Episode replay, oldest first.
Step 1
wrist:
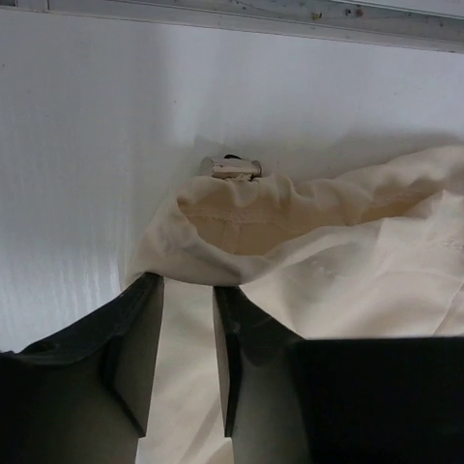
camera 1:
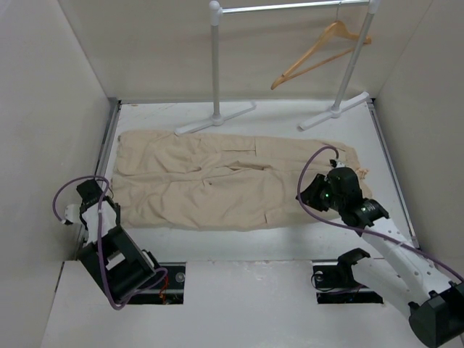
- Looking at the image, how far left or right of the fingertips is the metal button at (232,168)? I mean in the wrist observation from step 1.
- 1.5 cm right
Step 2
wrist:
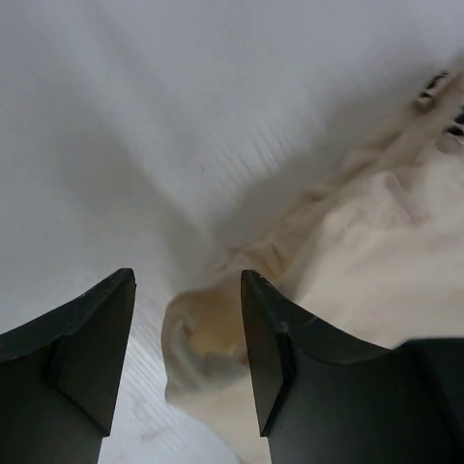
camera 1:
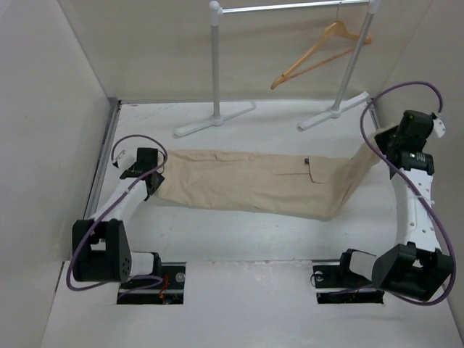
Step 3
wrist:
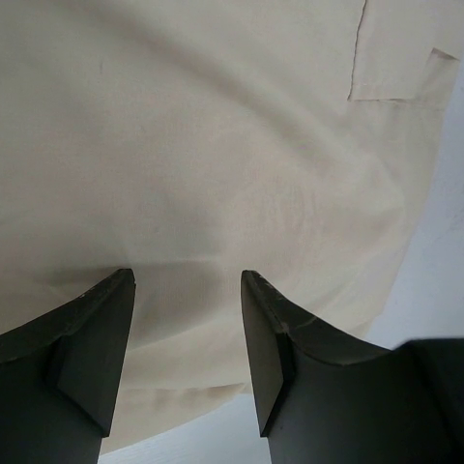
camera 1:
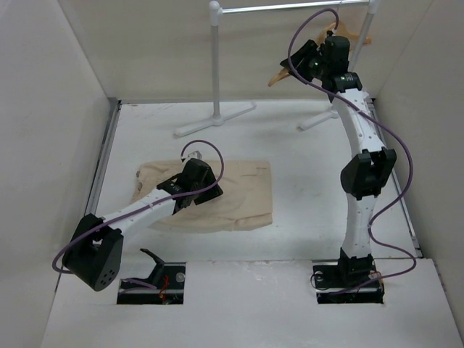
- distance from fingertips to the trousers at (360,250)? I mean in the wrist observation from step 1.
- ~6.8 cm
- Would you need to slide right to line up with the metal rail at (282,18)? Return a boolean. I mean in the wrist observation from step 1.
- true
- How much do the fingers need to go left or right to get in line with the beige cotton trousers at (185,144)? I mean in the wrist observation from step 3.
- 0.2 cm left
